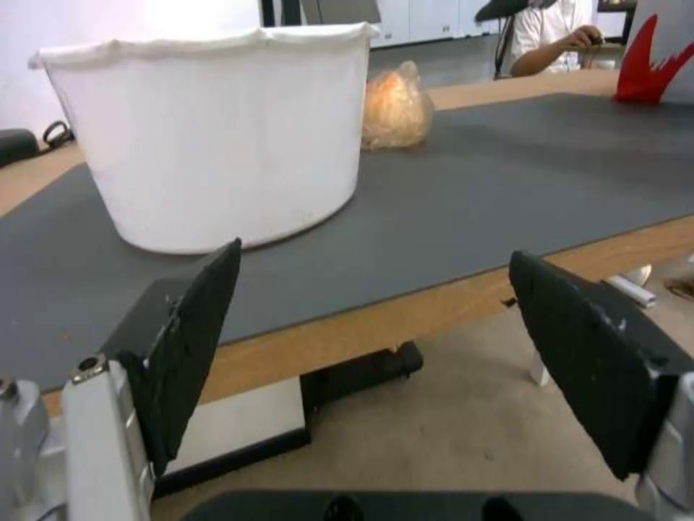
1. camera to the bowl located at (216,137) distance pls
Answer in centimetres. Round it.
21 cm
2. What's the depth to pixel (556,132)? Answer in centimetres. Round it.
45 cm
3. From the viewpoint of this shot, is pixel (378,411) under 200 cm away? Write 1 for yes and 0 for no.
1
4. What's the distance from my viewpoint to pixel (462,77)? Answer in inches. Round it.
127 in
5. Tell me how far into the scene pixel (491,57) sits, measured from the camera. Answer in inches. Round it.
128 in
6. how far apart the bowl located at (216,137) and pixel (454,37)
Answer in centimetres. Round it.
323 cm
